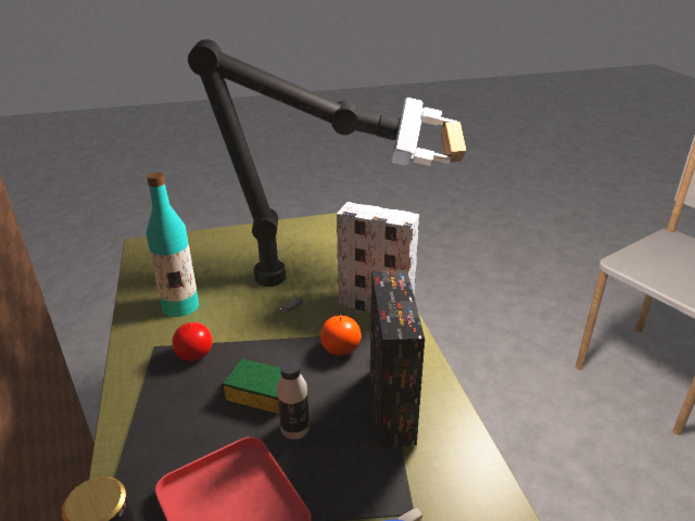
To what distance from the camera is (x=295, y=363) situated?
0.896 meters

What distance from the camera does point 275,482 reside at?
86.7 cm

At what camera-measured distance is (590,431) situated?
1930mm

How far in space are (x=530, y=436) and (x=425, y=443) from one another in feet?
3.691

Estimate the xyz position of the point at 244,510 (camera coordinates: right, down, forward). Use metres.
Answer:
(-0.144, 0.352, 0.827)

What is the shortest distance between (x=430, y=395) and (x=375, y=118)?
0.543 meters

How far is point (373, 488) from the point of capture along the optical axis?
859mm

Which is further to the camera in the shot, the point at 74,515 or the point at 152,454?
the point at 152,454

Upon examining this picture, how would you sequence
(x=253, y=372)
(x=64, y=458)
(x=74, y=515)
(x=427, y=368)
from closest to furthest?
1. (x=74, y=515)
2. (x=253, y=372)
3. (x=427, y=368)
4. (x=64, y=458)

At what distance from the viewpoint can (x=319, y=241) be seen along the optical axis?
1.480 metres

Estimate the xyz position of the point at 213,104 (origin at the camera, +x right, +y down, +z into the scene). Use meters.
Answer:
(-0.252, -0.293, 1.106)

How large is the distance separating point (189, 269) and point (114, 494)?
536 millimetres

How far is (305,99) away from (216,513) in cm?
74.1

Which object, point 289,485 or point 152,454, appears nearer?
point 289,485

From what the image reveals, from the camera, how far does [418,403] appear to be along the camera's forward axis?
876 millimetres

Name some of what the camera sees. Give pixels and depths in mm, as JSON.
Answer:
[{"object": "sponge", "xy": [253, 385], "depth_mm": 986}, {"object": "block", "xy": [453, 141], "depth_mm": 1160}, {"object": "bottle", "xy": [169, 253], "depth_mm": 1140}, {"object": "box", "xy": [395, 358], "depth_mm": 828}]

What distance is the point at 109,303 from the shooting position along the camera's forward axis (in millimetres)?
2566

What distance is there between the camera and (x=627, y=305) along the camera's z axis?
2.516 metres
